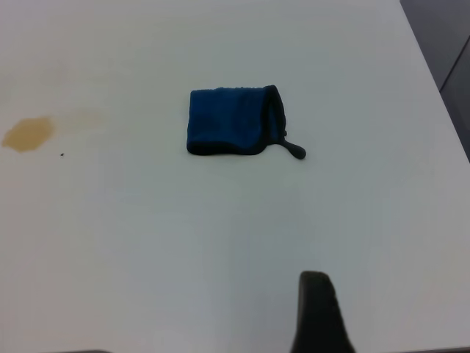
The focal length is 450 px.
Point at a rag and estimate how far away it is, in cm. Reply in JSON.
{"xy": [231, 121], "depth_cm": 57.5}
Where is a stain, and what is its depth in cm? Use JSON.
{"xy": [29, 134], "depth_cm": 58.8}
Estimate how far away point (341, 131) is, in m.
0.582
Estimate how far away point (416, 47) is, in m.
0.671
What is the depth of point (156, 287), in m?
0.472
